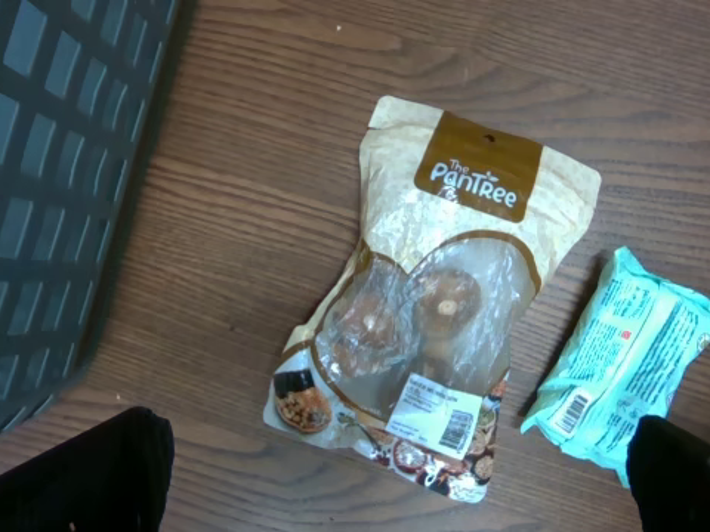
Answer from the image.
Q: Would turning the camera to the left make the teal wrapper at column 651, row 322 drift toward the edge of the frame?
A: Yes
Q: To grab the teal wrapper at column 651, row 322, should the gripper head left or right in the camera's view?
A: Right
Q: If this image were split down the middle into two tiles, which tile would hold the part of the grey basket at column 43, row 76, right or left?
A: Left
